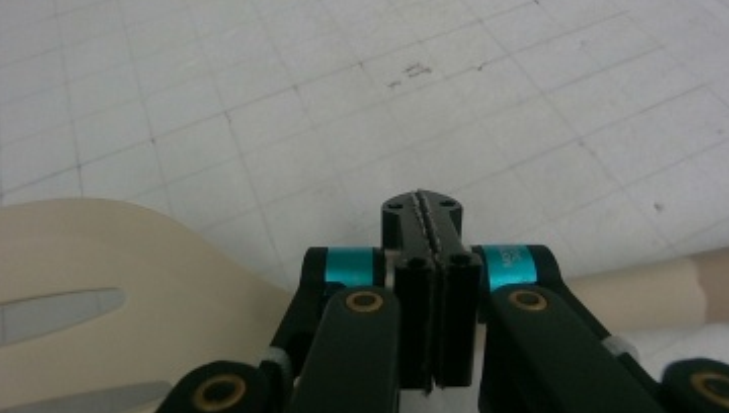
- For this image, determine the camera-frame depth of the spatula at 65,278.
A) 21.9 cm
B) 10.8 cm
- B
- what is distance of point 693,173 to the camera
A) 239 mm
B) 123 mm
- B
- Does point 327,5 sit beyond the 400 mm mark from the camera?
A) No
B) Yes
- A
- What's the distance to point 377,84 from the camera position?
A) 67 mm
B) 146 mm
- B
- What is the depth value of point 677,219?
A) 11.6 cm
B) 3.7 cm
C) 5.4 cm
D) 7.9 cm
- A
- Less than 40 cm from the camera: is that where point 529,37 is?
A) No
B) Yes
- B
